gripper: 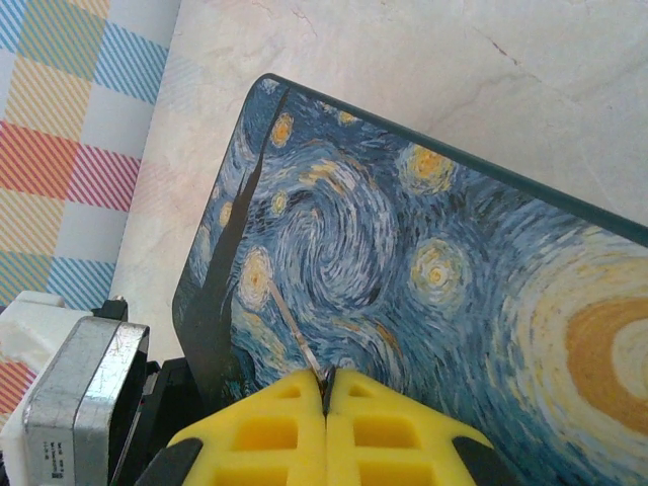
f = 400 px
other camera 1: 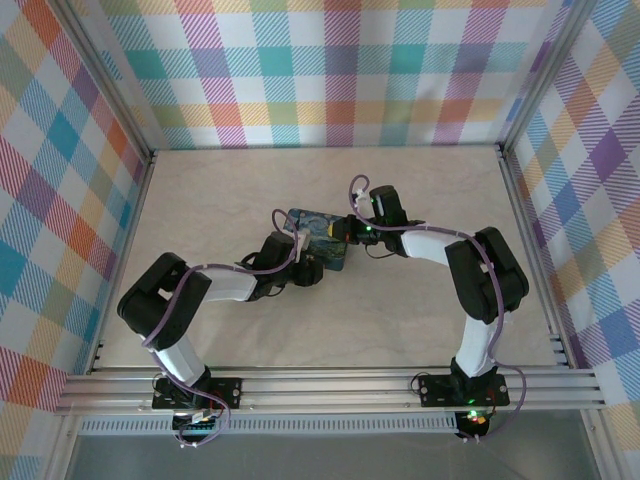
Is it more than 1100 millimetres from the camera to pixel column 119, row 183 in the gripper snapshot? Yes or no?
no

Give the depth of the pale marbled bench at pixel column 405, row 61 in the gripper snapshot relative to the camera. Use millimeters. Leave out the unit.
206

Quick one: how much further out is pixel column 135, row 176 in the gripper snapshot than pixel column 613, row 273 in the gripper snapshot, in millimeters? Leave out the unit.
563

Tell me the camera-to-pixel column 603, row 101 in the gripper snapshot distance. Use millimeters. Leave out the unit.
134

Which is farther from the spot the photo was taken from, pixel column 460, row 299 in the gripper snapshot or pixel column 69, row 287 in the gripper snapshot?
pixel column 69, row 287 in the gripper snapshot

